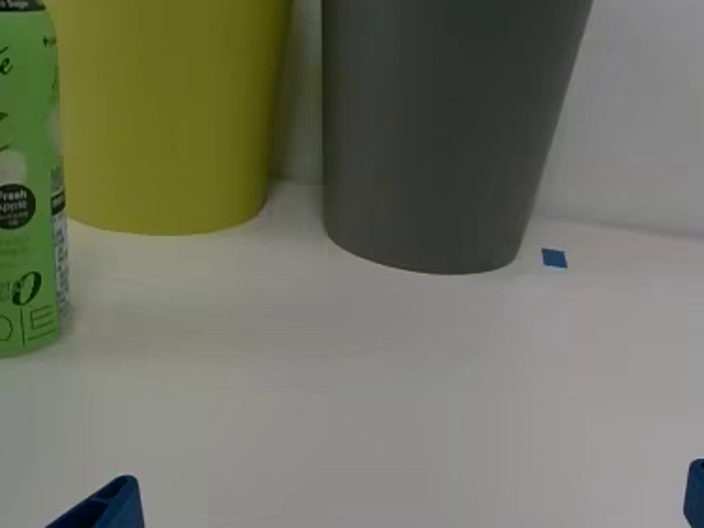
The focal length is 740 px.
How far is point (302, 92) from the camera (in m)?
0.64
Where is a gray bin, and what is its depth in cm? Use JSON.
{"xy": [446, 81], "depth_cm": 46.4}
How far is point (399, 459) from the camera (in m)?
0.33
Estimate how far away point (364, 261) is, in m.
0.53
